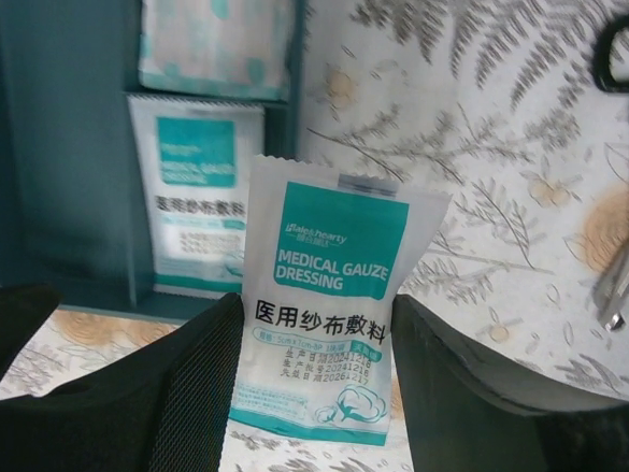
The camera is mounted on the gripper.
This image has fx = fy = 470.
Would you say the point at 219,176 or the point at 390,275 is farther from the camera? Reply in plain English.
=> The point at 219,176 is deeper.
Can you tell me whether the point at 268,302 or the point at 576,236 is closer to the camera? Reply in plain English.
=> The point at 268,302 is closer to the camera.
Between the point at 139,44 and the point at 435,437, what's closest to the camera? Reply in plain English.
=> The point at 435,437 sits closer.
dist the point at 576,236 to the point at 268,302? [centimeters] Reply in plain English.
=> 16.1 cm
